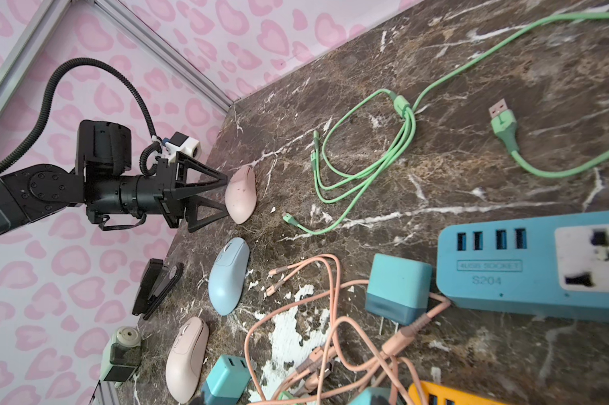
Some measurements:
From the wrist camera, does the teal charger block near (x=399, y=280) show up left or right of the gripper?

Hmm, right.

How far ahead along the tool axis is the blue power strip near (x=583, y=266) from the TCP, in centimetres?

Roughly 5.7 centimetres ahead of the tips.

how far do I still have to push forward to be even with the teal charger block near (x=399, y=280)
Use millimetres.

Around 109 millimetres forward.

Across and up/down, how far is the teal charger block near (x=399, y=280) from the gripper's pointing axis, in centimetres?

Shift 8.7 centimetres right and 4.0 centimetres down.

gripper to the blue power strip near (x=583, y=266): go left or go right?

From what I can see, right.

